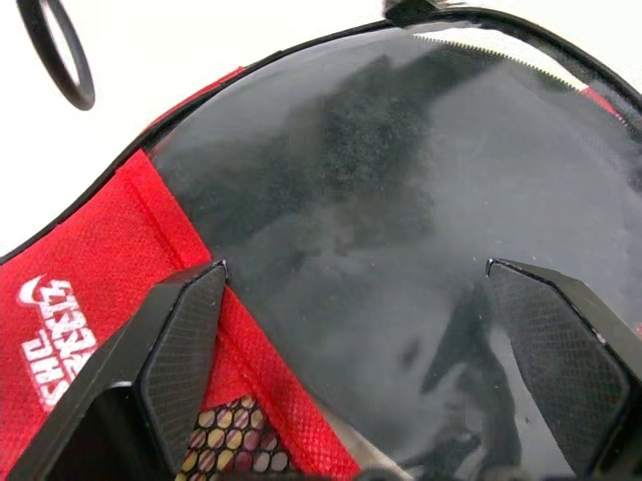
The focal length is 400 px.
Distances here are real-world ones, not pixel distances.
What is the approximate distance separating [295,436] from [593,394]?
0.192 ft

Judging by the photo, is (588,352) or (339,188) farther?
(339,188)

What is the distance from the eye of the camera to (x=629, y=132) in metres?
0.14

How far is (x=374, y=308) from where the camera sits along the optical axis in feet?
0.35

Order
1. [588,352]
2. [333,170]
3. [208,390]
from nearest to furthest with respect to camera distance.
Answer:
[588,352]
[208,390]
[333,170]

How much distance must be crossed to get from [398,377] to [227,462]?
0.05 m

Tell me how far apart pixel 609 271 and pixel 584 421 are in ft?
0.21

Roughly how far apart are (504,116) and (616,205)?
47 millimetres

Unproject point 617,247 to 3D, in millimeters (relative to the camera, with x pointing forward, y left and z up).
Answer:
(115, -90, -2)

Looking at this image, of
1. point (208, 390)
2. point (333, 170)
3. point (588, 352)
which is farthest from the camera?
point (333, 170)

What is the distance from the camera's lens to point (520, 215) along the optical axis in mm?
122

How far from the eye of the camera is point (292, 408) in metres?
0.09

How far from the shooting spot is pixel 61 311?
0.326ft

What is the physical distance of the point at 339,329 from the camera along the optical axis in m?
0.10

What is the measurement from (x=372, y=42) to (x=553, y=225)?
9.4 cm

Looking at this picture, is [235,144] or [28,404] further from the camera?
[235,144]

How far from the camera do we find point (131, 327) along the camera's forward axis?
0.07 m

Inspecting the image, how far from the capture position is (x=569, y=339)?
72 millimetres

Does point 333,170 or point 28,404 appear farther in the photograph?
point 333,170

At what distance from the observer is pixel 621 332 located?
0.07 metres

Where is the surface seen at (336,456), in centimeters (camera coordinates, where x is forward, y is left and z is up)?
(8.4, -0.4, -4.7)

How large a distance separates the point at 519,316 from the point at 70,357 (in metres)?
0.11

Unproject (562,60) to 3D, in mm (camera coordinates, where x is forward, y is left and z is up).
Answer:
(151, -96, 70)
